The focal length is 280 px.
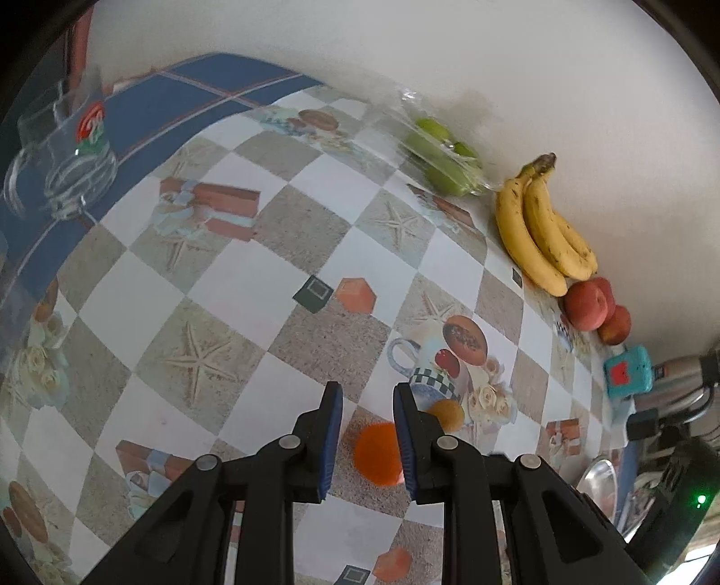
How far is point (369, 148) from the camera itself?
0.279 meters

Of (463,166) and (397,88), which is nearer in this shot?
(463,166)

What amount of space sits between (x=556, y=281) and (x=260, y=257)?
1.117 ft

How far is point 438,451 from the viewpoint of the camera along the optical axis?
2.91 inches

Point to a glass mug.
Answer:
[68, 153]

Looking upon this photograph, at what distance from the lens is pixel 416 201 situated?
0.265 meters

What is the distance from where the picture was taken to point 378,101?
283 mm

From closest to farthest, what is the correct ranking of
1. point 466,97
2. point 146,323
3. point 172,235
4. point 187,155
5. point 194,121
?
point 146,323, point 172,235, point 187,155, point 194,121, point 466,97

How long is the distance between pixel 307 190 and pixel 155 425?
0.208m

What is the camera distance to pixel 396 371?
0.192 meters

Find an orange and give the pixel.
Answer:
(377,453)

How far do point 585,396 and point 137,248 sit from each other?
20.59 inches

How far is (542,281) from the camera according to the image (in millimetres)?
296

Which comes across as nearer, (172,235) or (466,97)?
(172,235)

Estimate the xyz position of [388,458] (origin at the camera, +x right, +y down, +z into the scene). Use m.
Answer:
(0.013, 0.079, 0.140)

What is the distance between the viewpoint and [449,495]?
62mm

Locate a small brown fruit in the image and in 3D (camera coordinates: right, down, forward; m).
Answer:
(446, 413), at (0.055, 0.065, 0.173)

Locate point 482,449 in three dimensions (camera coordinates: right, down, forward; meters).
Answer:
(0.098, 0.110, 0.196)

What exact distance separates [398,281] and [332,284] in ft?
0.183

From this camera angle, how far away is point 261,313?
6.63 inches
